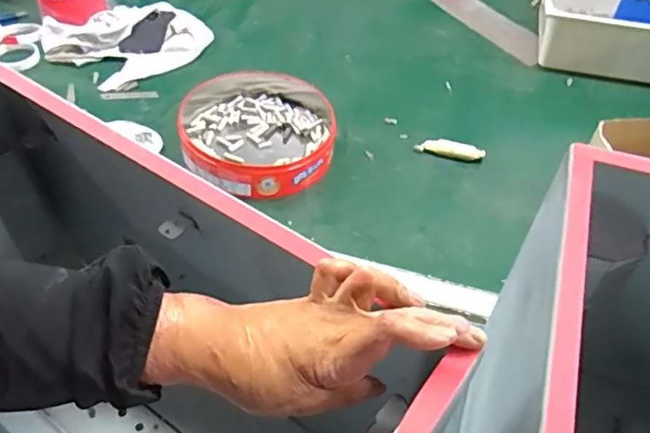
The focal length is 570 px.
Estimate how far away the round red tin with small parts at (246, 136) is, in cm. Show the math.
Opposite edges: (177, 133), (336, 133)
Real size ≈ 26.1 cm
Apparent size = 336 - 177 = 159 px
Distance = focal length · real size / apparent size = 570 · 26.1 / 159 = 93.6 cm
